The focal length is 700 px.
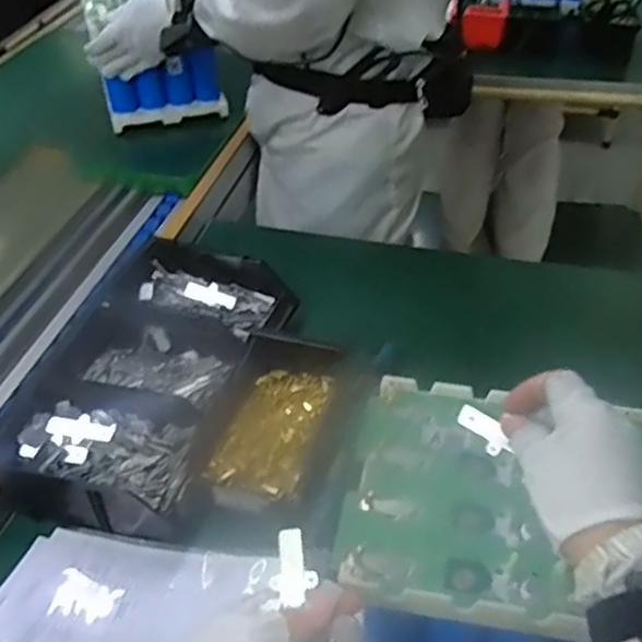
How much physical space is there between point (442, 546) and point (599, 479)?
0.120 m

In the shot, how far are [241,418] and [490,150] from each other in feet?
4.281

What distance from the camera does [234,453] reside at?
628 mm

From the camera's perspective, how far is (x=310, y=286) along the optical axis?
84.6cm

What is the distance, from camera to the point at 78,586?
1.866 feet

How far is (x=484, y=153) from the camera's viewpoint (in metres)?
1.764

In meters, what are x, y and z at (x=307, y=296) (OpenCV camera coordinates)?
(-0.016, -0.028, 0.830)

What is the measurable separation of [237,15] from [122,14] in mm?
224

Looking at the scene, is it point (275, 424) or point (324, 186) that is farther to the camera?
point (324, 186)

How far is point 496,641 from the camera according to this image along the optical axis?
18.65 inches

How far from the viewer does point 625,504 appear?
0.344 meters

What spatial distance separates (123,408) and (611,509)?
1.495 feet

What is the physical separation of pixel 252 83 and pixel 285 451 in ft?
2.131

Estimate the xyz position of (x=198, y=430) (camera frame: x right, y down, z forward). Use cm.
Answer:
(-11.3, 10.2, 64.8)

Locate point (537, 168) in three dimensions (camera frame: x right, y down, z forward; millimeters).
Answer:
(524, -366, 1699)

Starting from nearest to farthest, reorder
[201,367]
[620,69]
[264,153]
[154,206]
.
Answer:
[201,367] → [154,206] → [264,153] → [620,69]

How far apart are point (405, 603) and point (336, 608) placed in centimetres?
5.7

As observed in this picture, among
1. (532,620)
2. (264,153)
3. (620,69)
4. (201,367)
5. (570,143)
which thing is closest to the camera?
(532,620)

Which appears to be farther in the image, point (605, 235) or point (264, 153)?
point (605, 235)

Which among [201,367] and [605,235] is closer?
[201,367]

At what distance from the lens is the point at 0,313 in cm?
131.8

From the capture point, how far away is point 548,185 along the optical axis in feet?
5.535

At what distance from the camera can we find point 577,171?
2.428 m
